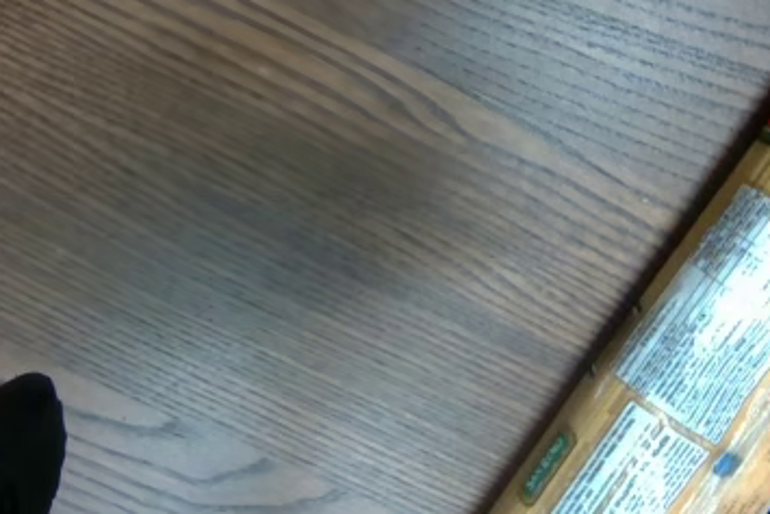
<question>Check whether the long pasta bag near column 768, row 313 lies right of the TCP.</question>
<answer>Yes.</answer>
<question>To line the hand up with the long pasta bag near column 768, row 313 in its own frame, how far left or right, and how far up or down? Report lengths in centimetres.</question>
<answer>Right 11.6 cm, then down 7.5 cm.</answer>
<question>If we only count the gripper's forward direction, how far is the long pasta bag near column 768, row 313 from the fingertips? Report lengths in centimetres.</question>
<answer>Approximately 11.8 cm.</answer>
